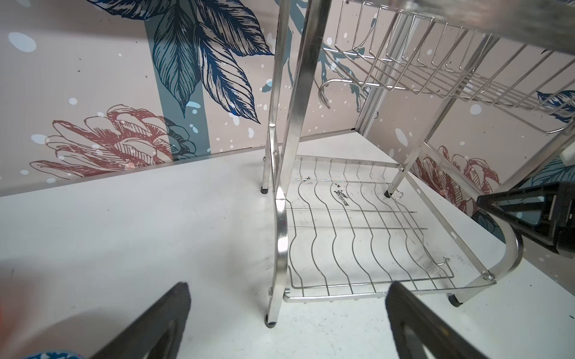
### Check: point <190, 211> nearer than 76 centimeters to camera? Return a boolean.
True

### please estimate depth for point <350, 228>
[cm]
41 centimeters

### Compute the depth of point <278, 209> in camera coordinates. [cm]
21 centimeters

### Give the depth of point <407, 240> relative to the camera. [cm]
41 centimeters

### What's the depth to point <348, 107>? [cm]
71 centimeters

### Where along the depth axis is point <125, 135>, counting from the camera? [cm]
41 centimeters

